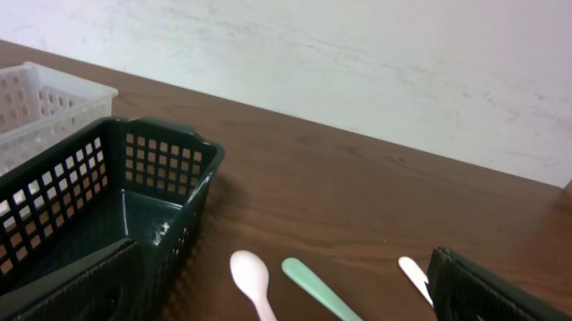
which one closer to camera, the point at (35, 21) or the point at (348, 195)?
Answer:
the point at (348, 195)
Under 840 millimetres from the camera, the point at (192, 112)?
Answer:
yes
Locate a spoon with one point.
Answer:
(250, 278)
